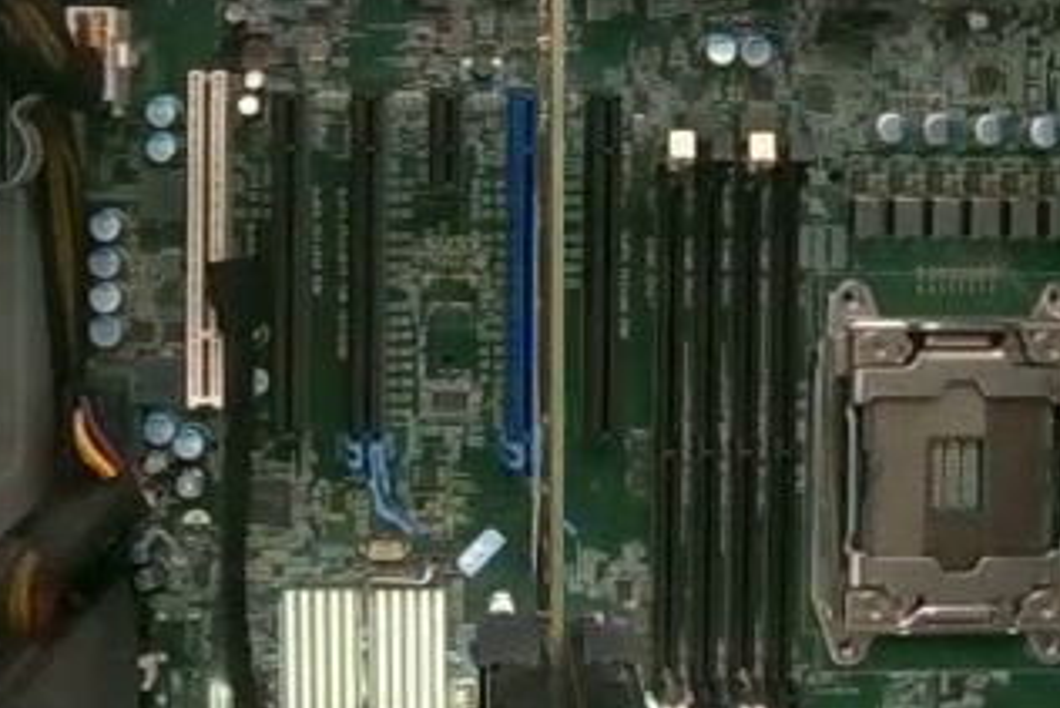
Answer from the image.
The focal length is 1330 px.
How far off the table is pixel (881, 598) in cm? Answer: 0.0
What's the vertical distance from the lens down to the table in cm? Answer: 35.0
